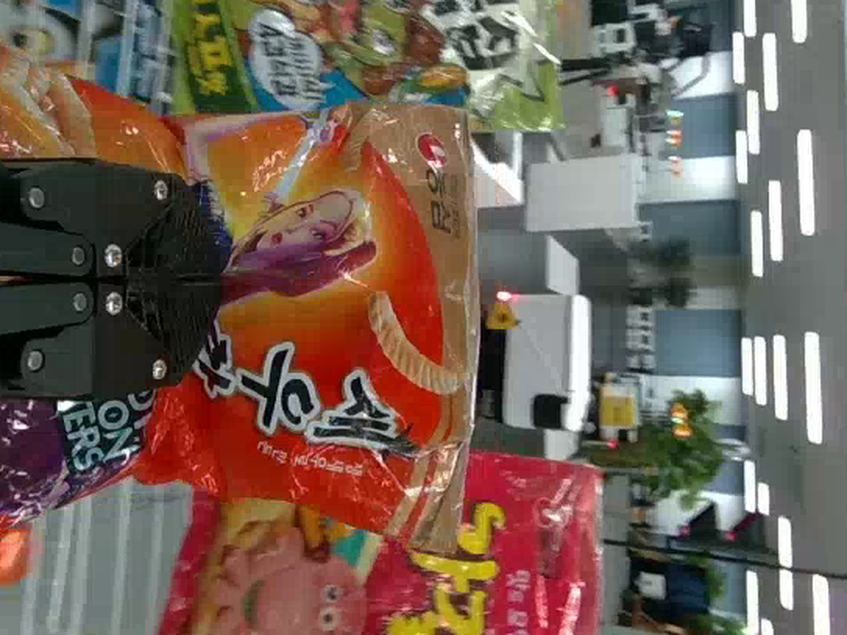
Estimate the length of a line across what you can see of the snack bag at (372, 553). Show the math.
Physical size ≈ 23.1 cm
Endpoints: (181, 553), (598, 553)
Apparent size = 598 − 181 = 417 px
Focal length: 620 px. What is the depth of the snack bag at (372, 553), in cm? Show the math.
Depth = focal length × physical size / apparent size = 620 × 23.1 / 417 = 34.3 cm
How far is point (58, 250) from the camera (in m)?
0.11
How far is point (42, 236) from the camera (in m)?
0.11
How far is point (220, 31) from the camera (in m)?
0.32
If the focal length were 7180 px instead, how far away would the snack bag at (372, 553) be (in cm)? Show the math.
Depth = focal length × physical size / apparent size = 7180 × 23.1 / 417 = 397.7 cm
